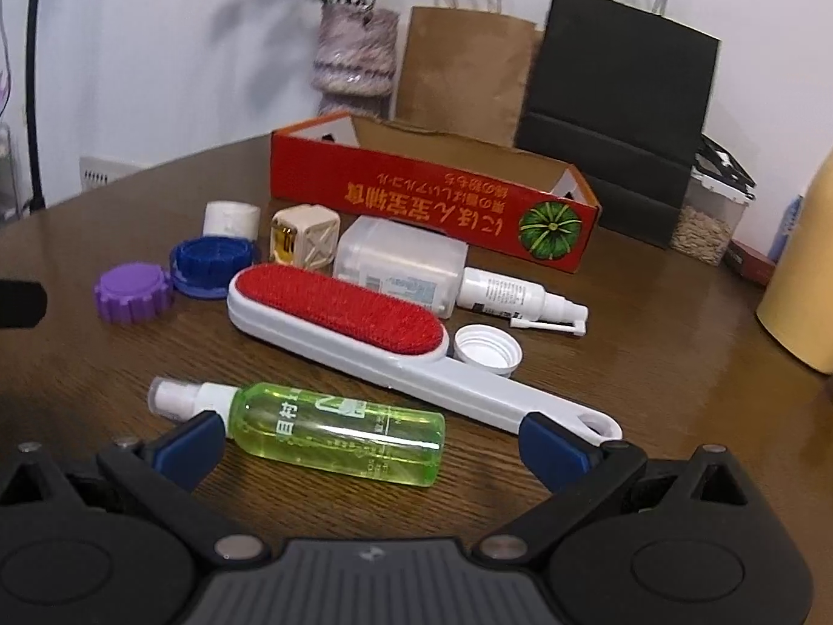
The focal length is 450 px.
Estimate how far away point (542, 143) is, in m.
0.563
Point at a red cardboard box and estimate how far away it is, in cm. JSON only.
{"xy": [508, 200], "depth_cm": 38.8}
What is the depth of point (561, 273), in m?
0.402
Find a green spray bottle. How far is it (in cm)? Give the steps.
Pixel: (273, 422)
Edge pixels: (288, 463), (301, 389)
Apparent size = sqrt((301 - 288)^2 + (463 - 389)^2) = 75 px
Real size: about 3.1 cm
Distance = focal length * real size / apparent size = 450 * 3.1 / 75 = 18.6 cm
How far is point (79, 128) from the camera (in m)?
1.056
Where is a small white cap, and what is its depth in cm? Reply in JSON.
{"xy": [488, 348], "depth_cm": 25.4}
